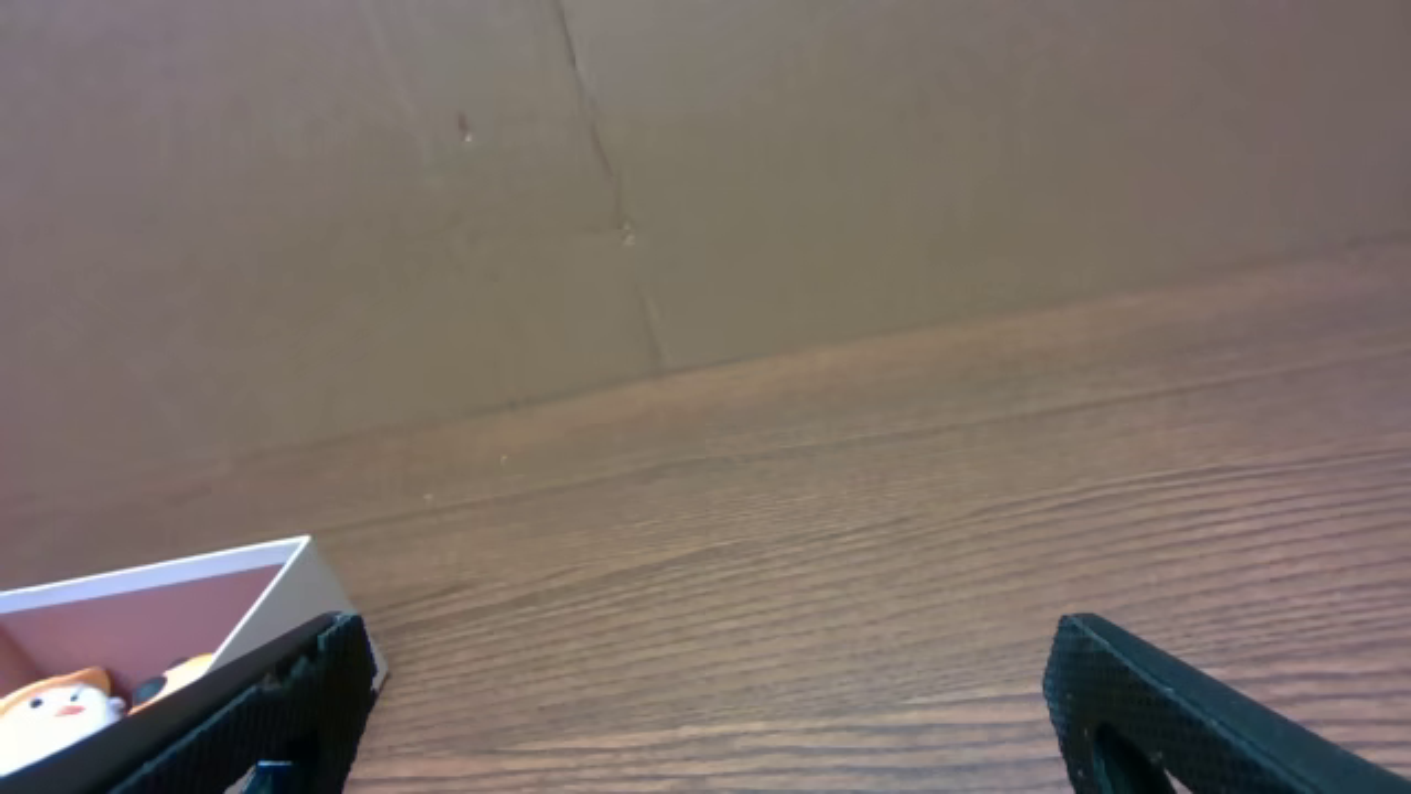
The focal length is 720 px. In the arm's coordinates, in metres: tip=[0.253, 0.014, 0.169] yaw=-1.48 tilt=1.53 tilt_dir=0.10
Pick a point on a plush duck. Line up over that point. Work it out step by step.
Plush duck: at (60, 709)
Where the gripper would land: below the image
Gap right in the image ≈ -0.352 m
Gap up in the image ≈ 0.166 m
Image right, in the arm's axes = (cos(yaw), sin(yaw)) = (cos(-1.48), sin(-1.48)) = (0.091, -0.996)
Image up, in the arm's axes = (-sin(yaw), cos(yaw)) = (0.996, 0.091)
Move = gap right * image right + gap up * image up = -0.352 * (0.091, -0.996) + 0.166 * (0.996, 0.091) = (0.133, 0.366) m
New position = tip + move = (0.253, 0.014) + (0.133, 0.366) = (0.386, 0.380) m
Length of the move = sqrt(0.133^2 + 0.366^2) = 0.389 m
Lined up to begin with (within 0.02 m)? 0.389 >= 0.02, so no
